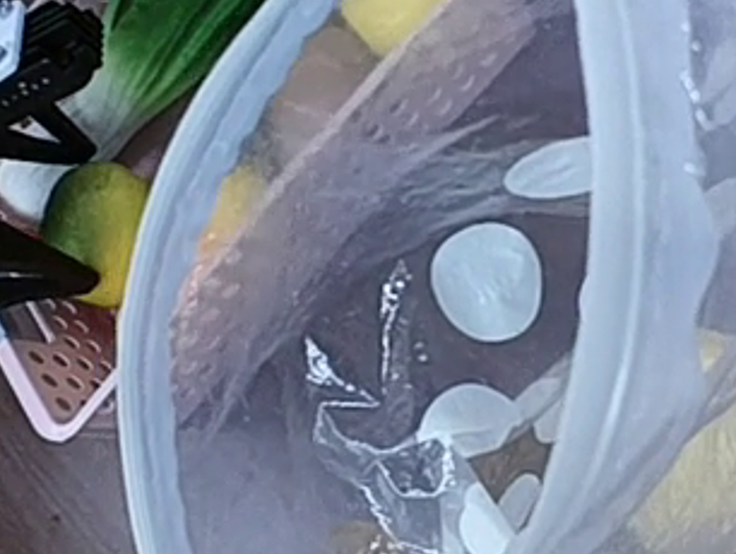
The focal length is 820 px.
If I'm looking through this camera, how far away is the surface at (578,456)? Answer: Roughly 0.066 metres
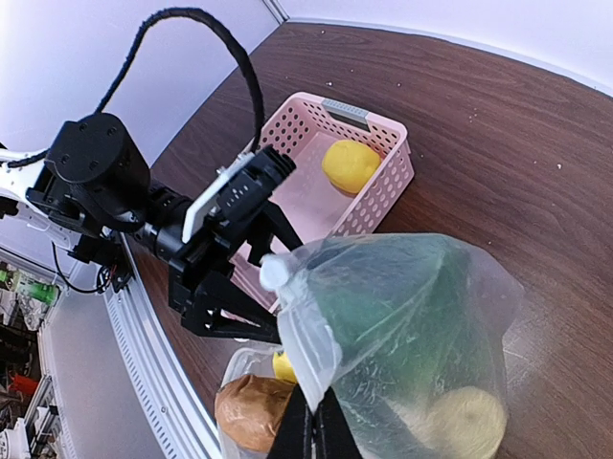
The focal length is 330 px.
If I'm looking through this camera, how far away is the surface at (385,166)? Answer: Roughly 0.332 metres
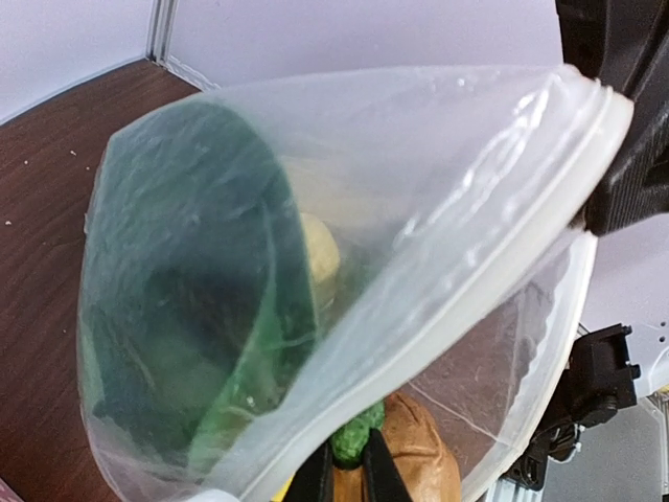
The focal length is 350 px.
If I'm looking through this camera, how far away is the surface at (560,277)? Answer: Roughly 0.069 metres
